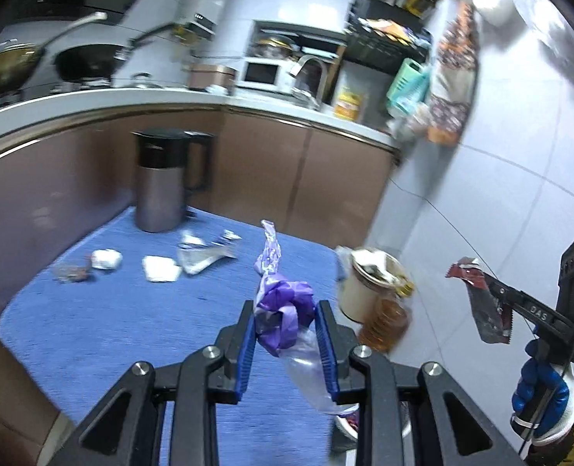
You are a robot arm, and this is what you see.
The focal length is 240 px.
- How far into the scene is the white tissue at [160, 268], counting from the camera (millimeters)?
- It's 415 mm away.
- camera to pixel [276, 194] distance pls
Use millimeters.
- It's roughly 1258 mm from the lens.
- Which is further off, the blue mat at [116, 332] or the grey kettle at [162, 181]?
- My answer is the grey kettle.
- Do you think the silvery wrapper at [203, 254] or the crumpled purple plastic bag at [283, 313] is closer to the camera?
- The crumpled purple plastic bag.
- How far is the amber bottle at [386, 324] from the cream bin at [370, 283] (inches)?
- Around 7.1 in, point to point.
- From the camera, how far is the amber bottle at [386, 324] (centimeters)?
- 80.4 cm from the camera.
